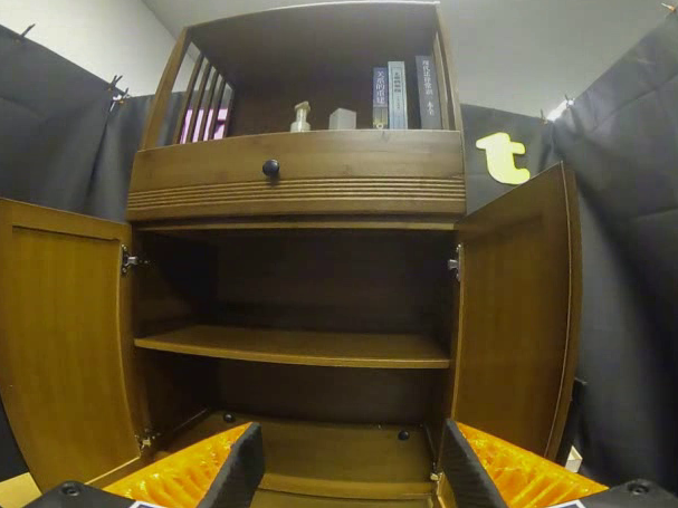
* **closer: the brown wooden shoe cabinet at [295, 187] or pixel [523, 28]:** brown wooden shoe cabinet at [295, 187]
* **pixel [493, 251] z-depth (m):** 0.352
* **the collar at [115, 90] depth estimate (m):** not visible
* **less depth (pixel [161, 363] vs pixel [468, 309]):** pixel [468, 309]
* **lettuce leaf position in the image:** not in view
